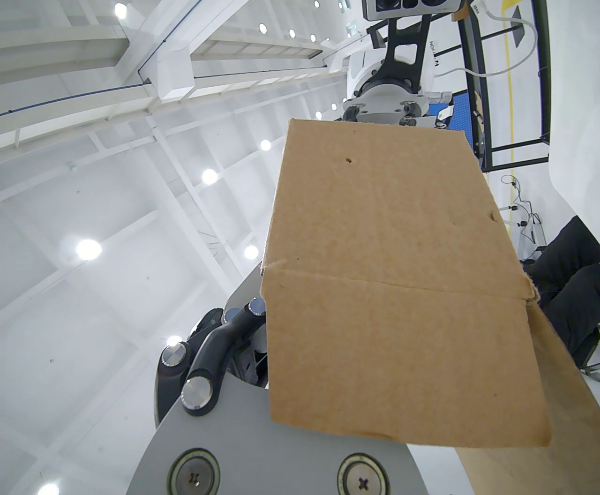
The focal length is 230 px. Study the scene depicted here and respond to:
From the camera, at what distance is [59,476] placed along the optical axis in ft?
10.289

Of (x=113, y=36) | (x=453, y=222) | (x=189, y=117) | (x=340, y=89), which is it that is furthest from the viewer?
(x=340, y=89)

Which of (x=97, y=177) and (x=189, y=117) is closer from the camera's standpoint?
(x=97, y=177)

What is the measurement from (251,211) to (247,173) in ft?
2.984

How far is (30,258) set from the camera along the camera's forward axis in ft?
10.557

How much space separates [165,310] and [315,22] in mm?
7852

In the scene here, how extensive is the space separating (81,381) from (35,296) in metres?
1.516

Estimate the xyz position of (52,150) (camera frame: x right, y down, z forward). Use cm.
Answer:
(-355.4, -147.1, 334.6)

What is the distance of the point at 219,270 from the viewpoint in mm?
4594

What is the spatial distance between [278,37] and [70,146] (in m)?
4.870

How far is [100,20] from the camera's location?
319.8 centimetres

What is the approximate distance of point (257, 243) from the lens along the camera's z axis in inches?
211.02

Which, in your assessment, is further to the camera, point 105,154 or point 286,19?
point 286,19

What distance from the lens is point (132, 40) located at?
3.367 meters

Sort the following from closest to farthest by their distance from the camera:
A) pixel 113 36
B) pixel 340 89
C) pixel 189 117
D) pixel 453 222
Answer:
pixel 453 222 < pixel 113 36 < pixel 189 117 < pixel 340 89

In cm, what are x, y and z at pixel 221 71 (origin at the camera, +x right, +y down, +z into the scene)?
(-133.8, -385.7, 487.7)

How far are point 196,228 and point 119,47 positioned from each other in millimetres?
3268

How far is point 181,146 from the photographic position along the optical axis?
4.499 m

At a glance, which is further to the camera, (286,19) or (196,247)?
(286,19)

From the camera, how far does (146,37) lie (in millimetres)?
3249

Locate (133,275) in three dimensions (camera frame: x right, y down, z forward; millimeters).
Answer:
(-2581, 549, 3942)

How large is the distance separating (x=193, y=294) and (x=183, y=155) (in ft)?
9.099

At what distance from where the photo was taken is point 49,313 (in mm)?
3321
